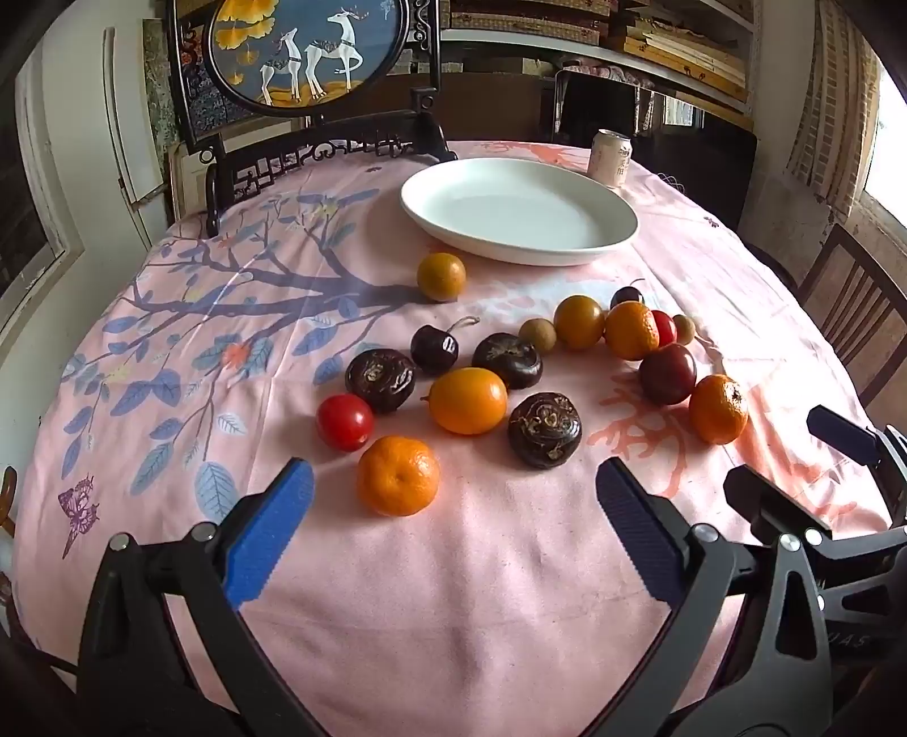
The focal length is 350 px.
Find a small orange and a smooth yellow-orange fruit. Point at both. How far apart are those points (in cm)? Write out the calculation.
Small orange: pixel (398, 475), depth ≈ 14.3 cm
Smooth yellow-orange fruit: pixel (468, 400), depth ≈ 17.0 cm
Difference in the image plane ≈ 4.3 cm
Depth difference = 17.0 - 14.3 = 2.7 cm
Distance = sqrt(difference in the image plane^2 + depth difference^2) = sqrt(4.3^2 + 2.7^2) = 5.1 cm
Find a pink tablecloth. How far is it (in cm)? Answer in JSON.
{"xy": [454, 567], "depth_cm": 13.8}
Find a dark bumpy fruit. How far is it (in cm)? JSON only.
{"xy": [545, 430], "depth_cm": 16.7}
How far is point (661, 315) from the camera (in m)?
0.22
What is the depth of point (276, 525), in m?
0.08
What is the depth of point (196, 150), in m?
0.33
